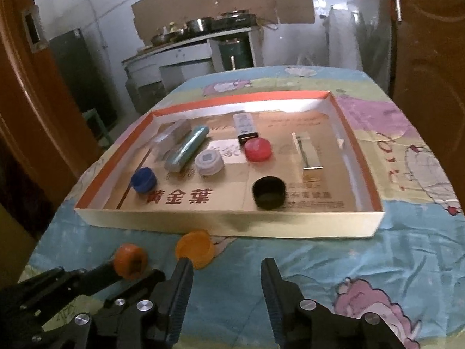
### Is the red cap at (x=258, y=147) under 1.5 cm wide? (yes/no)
No

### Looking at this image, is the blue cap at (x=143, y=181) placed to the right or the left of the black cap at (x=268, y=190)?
Left

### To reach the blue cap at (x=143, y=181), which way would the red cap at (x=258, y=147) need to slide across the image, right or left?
Left

